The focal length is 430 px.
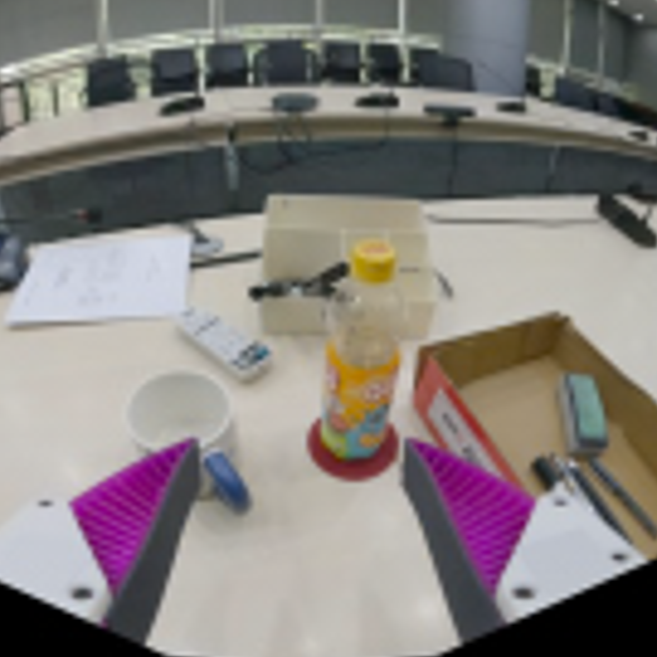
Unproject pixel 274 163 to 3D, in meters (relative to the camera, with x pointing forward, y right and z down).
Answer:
(1.944, -0.255, -0.799)

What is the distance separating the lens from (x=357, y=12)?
457.1 centimetres

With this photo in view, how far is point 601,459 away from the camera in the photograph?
1.254 ft

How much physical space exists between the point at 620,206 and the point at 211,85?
449.4 cm

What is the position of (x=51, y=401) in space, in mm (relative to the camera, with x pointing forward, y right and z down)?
(418, -322, 94)

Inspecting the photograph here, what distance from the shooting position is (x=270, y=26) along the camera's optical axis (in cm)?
426.3

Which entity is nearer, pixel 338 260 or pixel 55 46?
pixel 338 260

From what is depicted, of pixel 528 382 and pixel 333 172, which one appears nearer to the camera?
pixel 528 382

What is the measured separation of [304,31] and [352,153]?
12.550 feet

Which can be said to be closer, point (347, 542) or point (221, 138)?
point (347, 542)

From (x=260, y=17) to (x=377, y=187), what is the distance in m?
3.826

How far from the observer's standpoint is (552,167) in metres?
2.285

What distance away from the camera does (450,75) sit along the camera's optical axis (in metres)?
2.857

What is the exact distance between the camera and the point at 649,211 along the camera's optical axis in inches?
32.32

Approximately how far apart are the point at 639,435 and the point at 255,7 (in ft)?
18.235

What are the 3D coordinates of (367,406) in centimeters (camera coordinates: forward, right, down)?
(34.0, 3.2, 6.3)

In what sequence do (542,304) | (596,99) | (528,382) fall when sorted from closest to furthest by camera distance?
(528,382)
(542,304)
(596,99)

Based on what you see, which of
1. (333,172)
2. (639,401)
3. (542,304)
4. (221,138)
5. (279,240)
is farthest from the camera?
(333,172)

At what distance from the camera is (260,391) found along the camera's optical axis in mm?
462

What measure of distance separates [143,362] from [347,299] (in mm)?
309

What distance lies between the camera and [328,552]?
323mm

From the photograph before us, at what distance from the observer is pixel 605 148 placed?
213.0 centimetres

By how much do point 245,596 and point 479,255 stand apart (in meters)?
0.640
